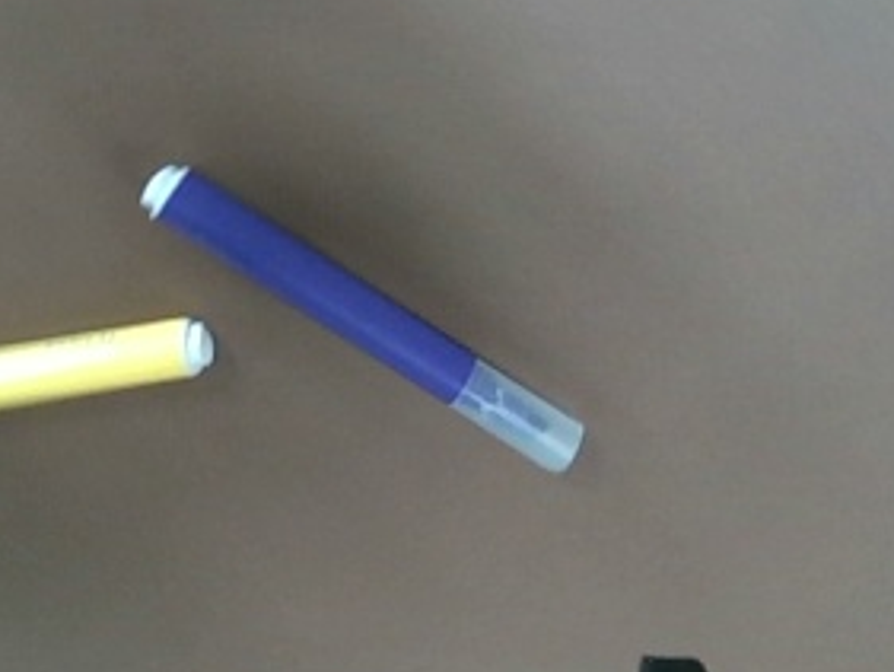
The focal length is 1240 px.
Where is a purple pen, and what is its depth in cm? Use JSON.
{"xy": [186, 202], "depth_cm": 31.8}
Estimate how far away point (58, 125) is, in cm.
32.3
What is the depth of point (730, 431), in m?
0.330
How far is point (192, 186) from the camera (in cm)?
31.9
